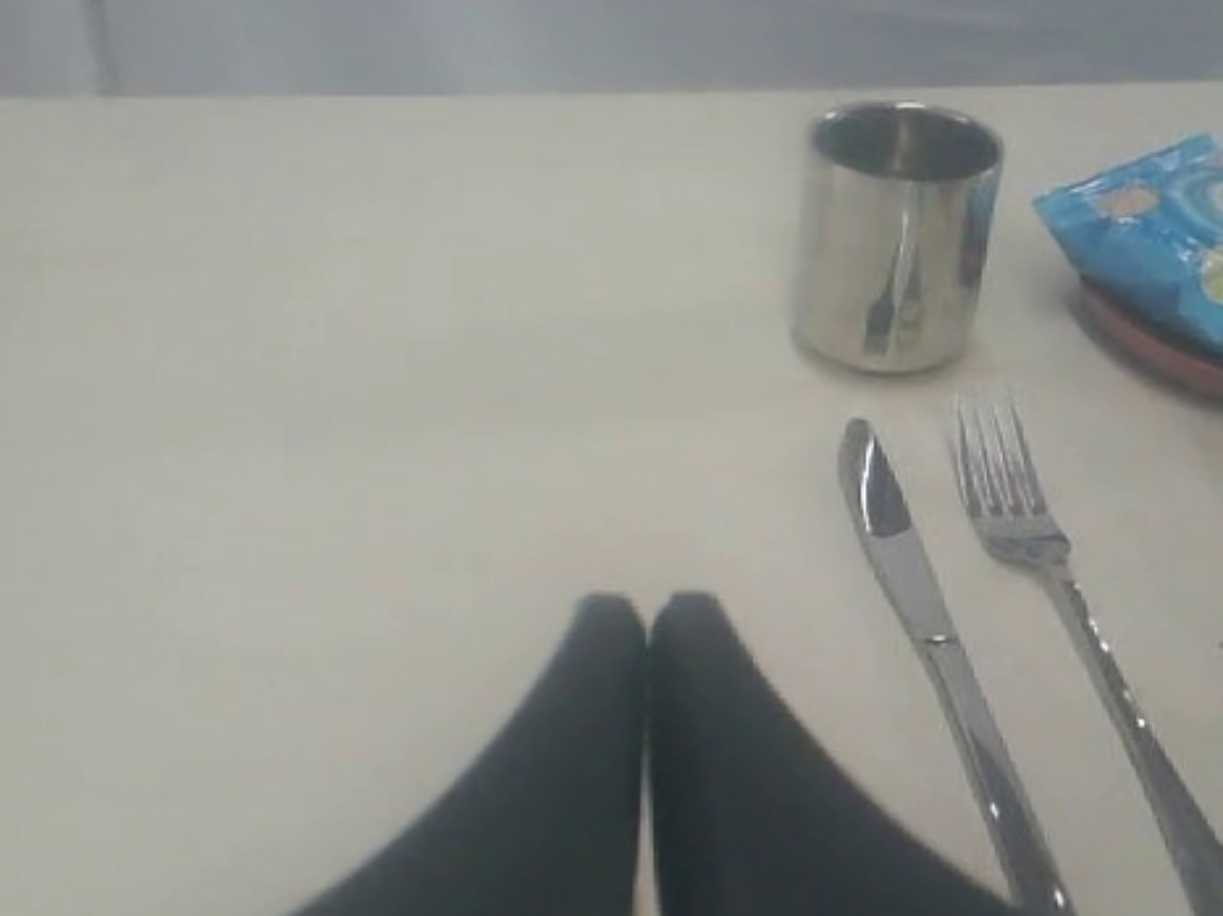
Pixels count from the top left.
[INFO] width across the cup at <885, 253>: 0.062 meters.
